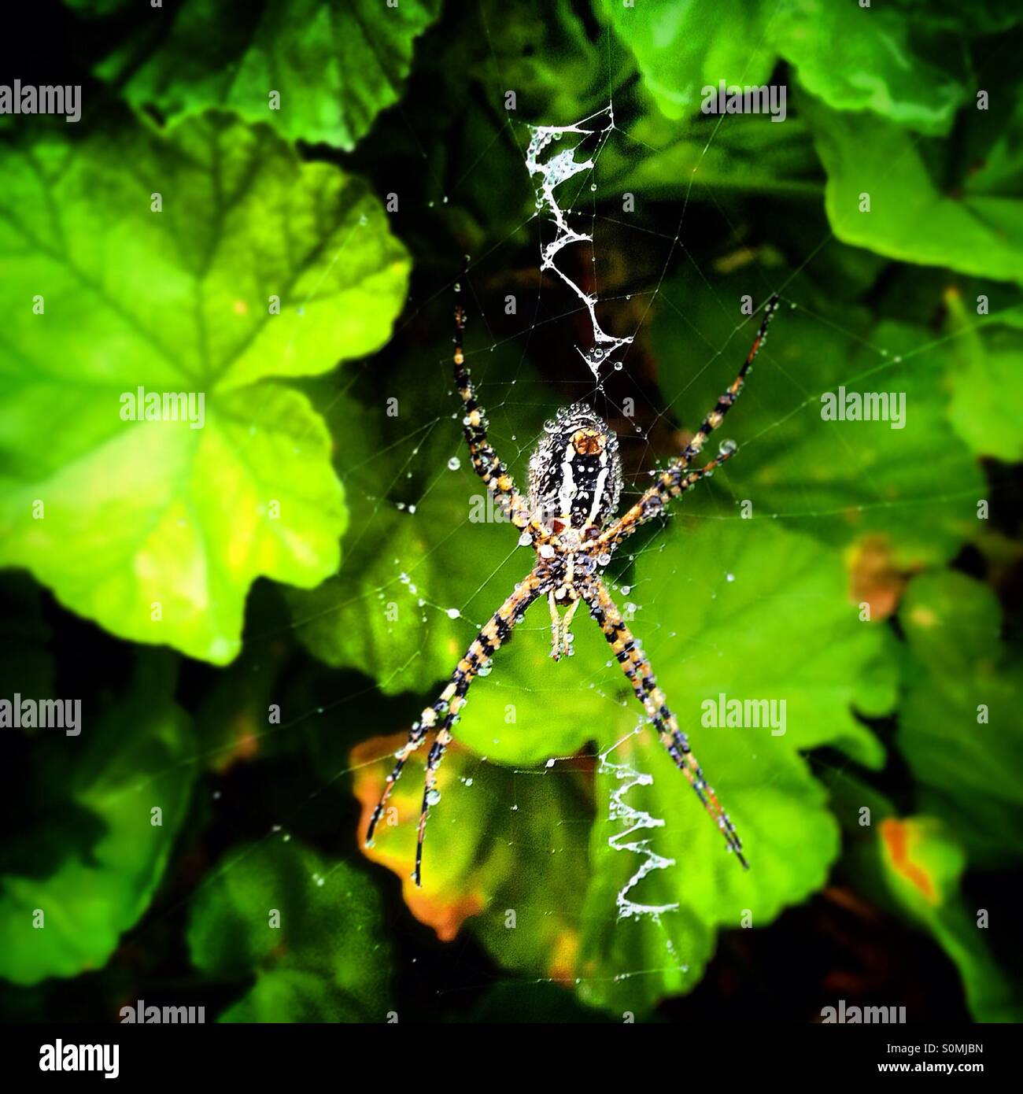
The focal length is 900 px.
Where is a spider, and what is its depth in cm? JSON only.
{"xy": [571, 563], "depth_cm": 9.5}
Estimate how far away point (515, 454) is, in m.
0.090
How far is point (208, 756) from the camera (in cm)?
8.7
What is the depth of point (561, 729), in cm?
9.4
